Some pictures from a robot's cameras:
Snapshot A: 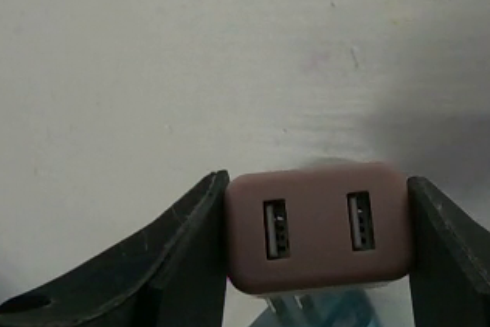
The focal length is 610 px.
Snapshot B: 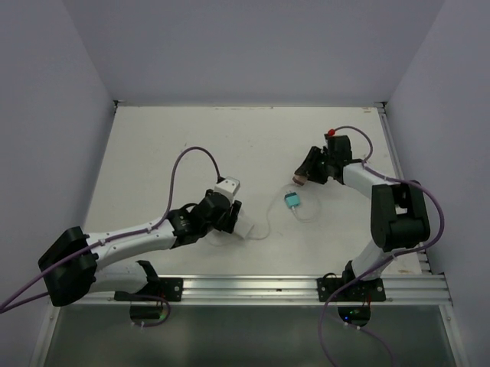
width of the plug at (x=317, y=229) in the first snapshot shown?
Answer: 1.0 inches
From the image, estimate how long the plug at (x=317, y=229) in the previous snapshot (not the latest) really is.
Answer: 1.5 inches
